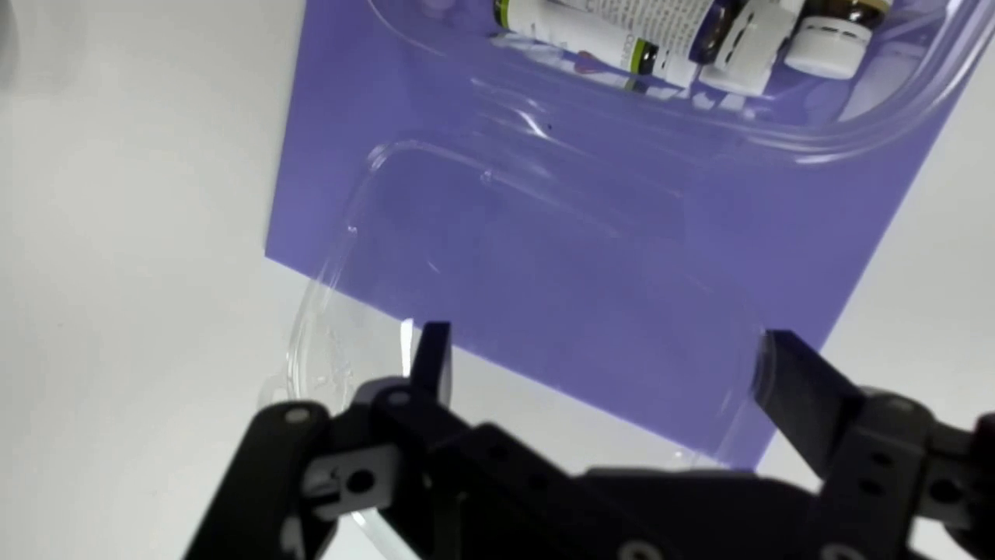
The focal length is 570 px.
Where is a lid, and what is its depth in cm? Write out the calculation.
Location: (830, 40)
Edges: (795, 35), (861, 60)
Span in the image = sqrt((861 - 795)^2 + (60 - 35)^2) = 71 px
Physical span ≈ 2.2 cm
Depth = focal length * physical span / span in the image = 570 * 2.2 / 71 = 17.7 cm
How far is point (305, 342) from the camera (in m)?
0.32
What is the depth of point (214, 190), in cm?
31.8
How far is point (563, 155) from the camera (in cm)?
24.2
